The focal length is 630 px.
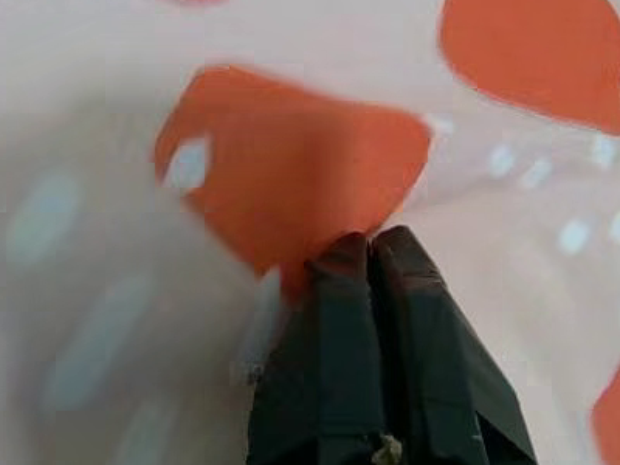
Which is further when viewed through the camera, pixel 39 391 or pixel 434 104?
pixel 434 104

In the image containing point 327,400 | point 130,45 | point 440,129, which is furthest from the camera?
point 440,129

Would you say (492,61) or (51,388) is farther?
(492,61)

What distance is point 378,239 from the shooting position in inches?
3.59

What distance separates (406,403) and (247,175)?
42 mm

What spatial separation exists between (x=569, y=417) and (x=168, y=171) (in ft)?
0.31

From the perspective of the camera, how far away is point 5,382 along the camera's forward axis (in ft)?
0.26

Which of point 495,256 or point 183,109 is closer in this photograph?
point 183,109

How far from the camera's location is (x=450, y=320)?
79 mm

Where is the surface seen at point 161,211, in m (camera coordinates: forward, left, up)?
(0.090, 0.021, 0.003)

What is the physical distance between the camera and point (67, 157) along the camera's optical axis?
0.08 meters

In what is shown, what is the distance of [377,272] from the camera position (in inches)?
3.43

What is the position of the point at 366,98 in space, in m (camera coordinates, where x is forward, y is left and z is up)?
(0.108, -0.010, 0.023)

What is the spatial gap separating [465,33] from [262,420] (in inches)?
3.28

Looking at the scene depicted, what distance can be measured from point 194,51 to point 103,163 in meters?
0.02

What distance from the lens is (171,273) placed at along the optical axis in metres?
0.09

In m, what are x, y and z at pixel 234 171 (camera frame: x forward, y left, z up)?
(0.095, 0.011, 0.009)

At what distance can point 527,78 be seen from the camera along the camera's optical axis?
0.409ft

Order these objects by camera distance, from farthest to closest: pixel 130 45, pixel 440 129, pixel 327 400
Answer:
pixel 440 129 > pixel 130 45 > pixel 327 400

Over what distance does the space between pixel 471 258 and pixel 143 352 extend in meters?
0.06

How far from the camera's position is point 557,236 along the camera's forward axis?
0.13 meters

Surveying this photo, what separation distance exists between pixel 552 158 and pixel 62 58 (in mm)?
95

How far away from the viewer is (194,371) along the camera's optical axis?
0.297 feet
